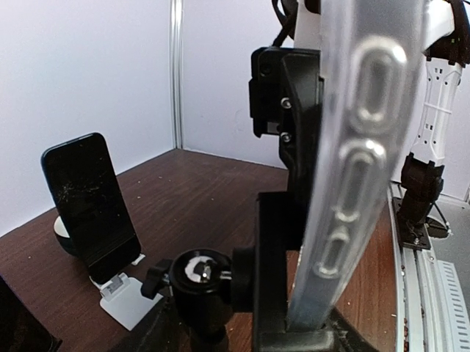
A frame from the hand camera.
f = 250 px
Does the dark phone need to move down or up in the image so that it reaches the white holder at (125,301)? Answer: Down
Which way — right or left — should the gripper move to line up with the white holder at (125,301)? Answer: Left
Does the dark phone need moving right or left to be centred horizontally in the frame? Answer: Right
